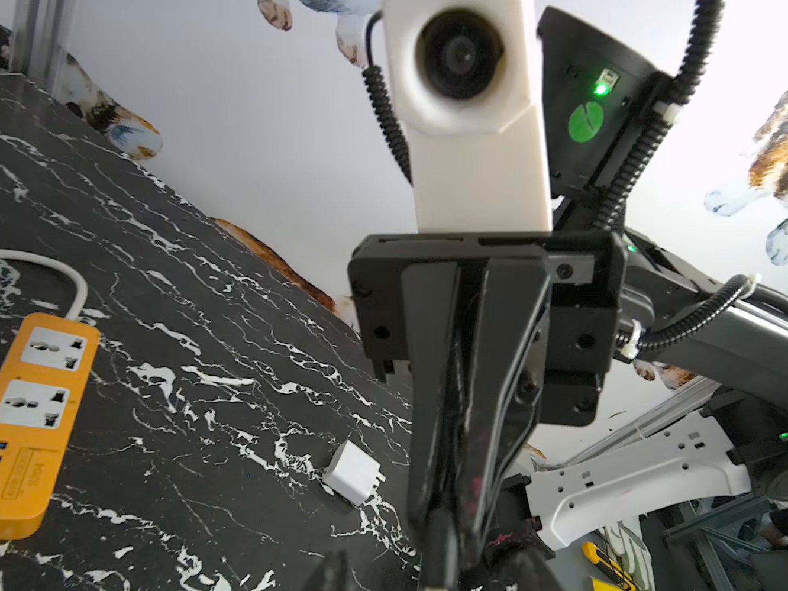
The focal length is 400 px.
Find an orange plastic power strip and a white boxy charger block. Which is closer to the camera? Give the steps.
Orange plastic power strip: pixel (3, 477), depth ≈ 25.9 cm
White boxy charger block: pixel (354, 477), depth ≈ 45.2 cm
Comparison: 25.9 < 45.2
Closer: orange plastic power strip
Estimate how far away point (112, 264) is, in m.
0.43
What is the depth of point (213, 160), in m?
0.58
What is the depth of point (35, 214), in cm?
40.7
